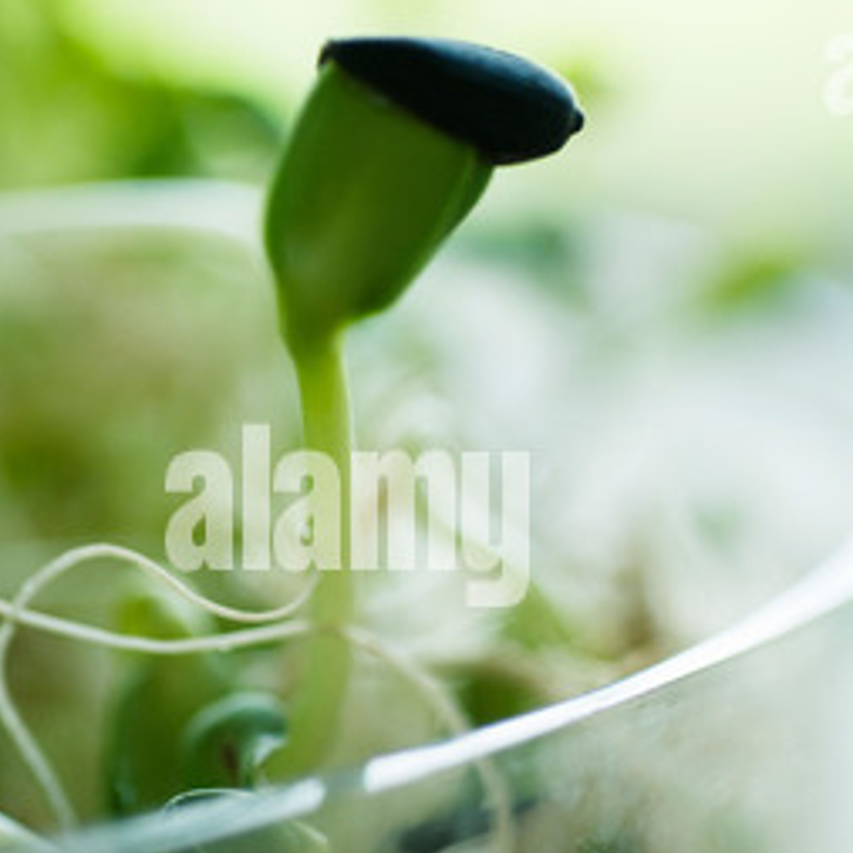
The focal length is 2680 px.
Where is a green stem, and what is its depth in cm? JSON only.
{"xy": [335, 564], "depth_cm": 12.0}
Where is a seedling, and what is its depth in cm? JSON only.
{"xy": [375, 247], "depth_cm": 10.9}
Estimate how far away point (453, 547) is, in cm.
15.0
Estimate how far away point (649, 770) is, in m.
0.11
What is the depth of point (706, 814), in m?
0.11
